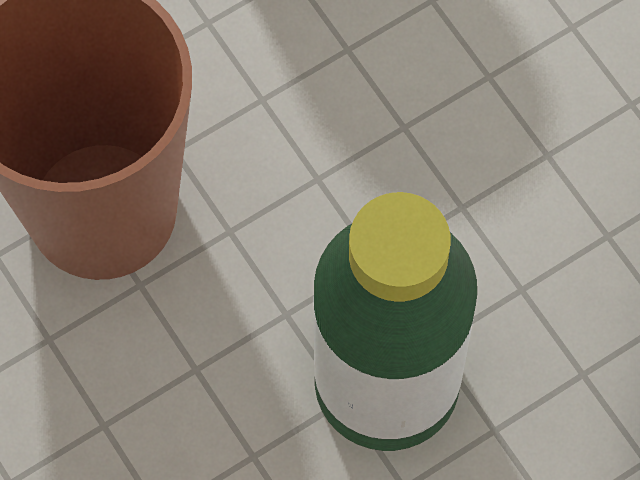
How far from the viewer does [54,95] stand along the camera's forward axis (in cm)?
78.3

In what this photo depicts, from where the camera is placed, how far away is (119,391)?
79.0 centimetres

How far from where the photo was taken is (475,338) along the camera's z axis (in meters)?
0.797

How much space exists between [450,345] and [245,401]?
11.7 cm

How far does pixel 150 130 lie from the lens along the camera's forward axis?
0.795 meters

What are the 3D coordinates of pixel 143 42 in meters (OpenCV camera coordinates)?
(-0.059, -0.066, 0.745)

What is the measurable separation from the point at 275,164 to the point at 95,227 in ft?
0.338

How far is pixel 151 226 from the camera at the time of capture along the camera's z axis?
30.25 inches

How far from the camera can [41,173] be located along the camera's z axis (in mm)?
812

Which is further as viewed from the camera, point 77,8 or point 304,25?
point 304,25

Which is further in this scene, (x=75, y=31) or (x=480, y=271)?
(x=480, y=271)

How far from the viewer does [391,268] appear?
2.166 ft

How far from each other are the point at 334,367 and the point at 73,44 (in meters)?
0.144

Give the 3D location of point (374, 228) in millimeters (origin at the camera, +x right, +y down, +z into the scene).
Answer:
(16, -3, 665)

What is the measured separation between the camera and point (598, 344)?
0.797 m

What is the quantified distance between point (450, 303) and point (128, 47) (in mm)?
151

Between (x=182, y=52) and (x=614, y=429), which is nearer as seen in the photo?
(x=182, y=52)
